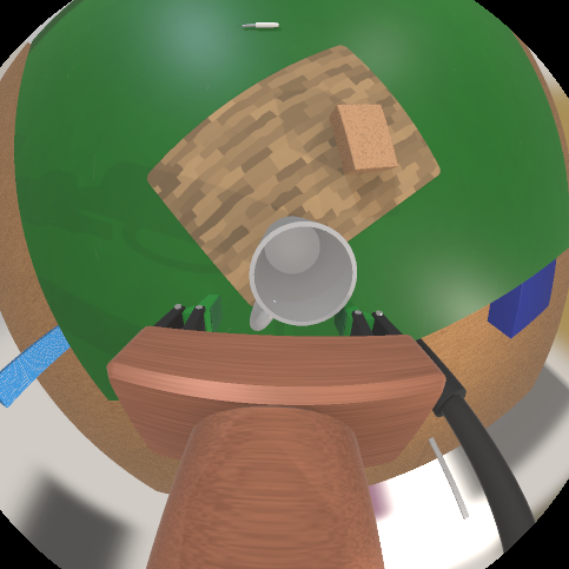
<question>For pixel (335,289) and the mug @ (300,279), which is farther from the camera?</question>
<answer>The mug @ (300,279).</answer>
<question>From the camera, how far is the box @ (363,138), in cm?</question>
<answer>About 16.8 cm.</answer>
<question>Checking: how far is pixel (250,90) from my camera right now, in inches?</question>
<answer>About 6.9 in.</answer>
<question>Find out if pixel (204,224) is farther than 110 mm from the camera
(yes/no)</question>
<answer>Yes.</answer>
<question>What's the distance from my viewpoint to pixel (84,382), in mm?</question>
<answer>About 1520 mm.</answer>
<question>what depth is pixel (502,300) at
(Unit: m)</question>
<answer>About 1.158 m.</answer>
